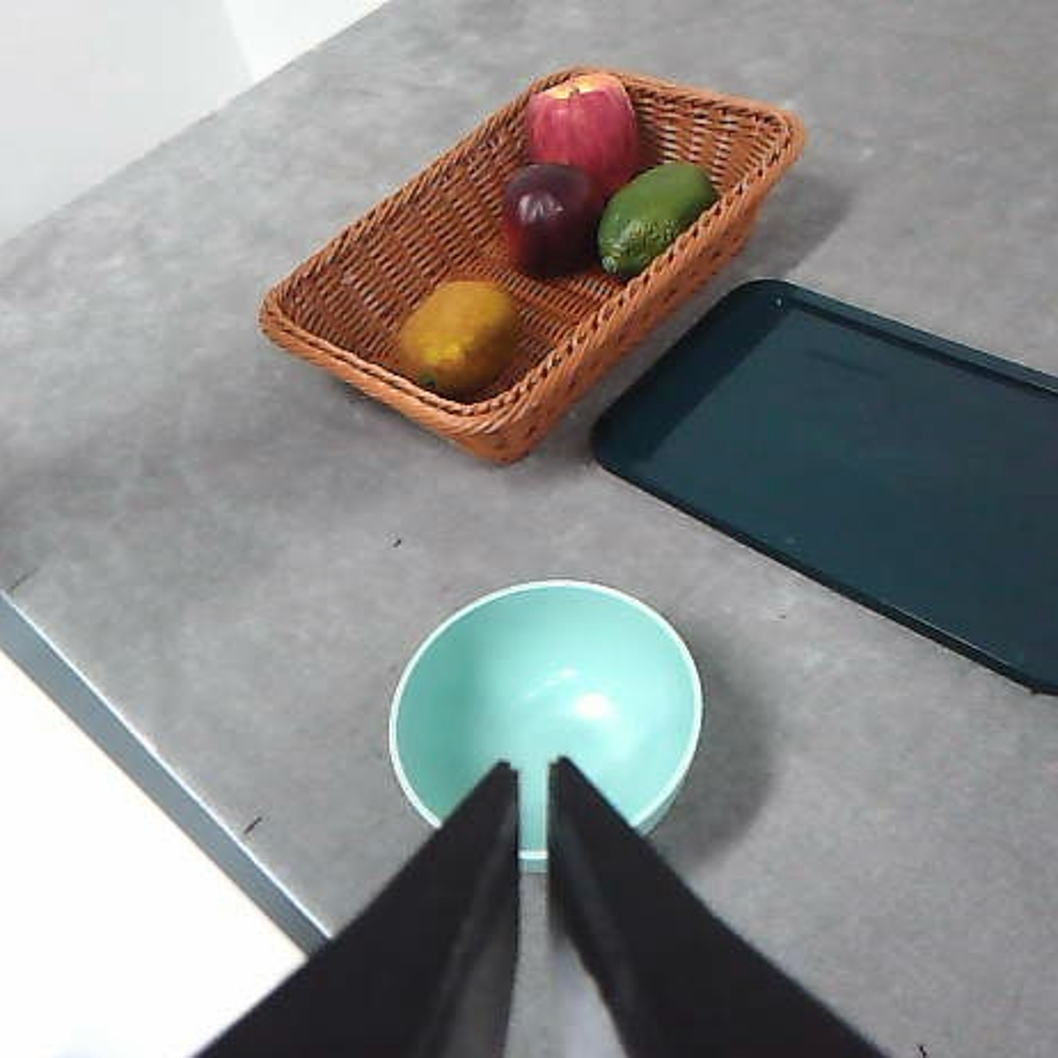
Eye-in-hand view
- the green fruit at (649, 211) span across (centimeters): 4.3
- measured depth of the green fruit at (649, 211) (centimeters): 56.8
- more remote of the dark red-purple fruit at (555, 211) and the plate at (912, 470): dark red-purple fruit
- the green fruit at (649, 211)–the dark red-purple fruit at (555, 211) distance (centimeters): 5.3
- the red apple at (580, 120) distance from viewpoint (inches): 24.1
